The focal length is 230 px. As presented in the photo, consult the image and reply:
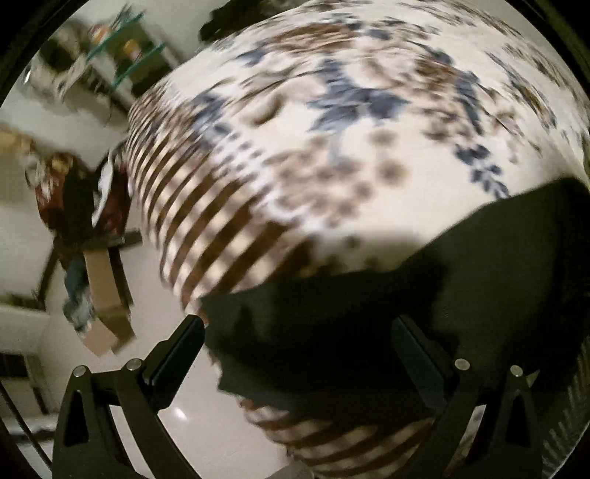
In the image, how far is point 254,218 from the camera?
19.2 cm

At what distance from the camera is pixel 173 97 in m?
0.281

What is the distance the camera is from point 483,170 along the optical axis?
0.166 meters

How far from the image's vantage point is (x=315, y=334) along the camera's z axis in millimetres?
153

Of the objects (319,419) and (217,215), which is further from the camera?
(217,215)

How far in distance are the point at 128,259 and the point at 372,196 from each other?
1113mm

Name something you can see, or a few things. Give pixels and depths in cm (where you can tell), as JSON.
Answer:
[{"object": "cardboard box", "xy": [105, 294], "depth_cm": 69.3}, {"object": "dark green-black garment", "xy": [369, 305]}]

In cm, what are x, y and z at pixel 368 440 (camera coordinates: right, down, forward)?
(5.8, 16.0, 13.4)

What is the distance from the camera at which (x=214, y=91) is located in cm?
25.0

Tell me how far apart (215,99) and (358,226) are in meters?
0.252

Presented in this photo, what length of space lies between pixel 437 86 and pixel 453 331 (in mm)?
290

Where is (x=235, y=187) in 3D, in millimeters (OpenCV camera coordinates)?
(-59, -58, 202)

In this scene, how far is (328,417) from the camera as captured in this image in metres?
0.148

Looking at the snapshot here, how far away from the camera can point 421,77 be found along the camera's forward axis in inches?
8.09

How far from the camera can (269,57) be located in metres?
0.255

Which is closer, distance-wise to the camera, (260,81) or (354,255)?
(354,255)

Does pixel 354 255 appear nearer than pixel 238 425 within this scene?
Yes

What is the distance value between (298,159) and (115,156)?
1.342 m
